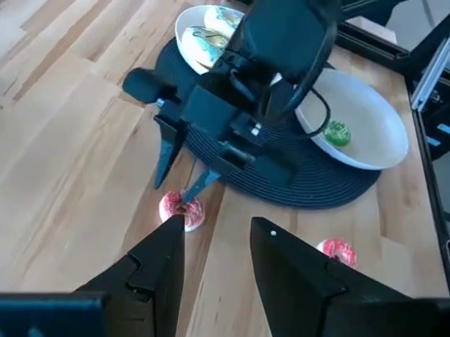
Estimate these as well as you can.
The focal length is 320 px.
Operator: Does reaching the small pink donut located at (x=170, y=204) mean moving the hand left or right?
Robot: left
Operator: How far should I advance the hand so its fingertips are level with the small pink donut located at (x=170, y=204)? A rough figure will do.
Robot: 209 millimeters
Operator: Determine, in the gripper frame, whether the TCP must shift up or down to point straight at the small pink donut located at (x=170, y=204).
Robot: down
